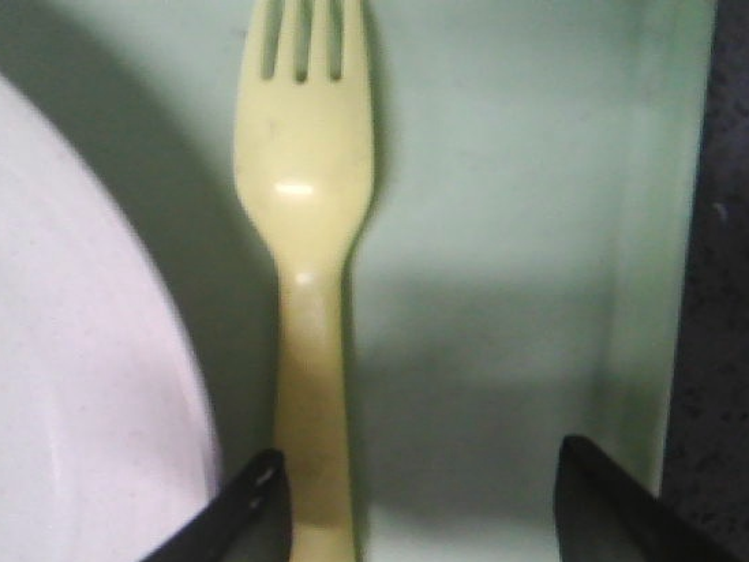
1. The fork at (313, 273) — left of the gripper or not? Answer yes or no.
Yes.
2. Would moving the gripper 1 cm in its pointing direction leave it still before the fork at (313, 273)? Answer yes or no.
Yes.
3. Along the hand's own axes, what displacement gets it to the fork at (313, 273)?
Left 2.3 cm, up 3.3 cm, forward 2.2 cm.
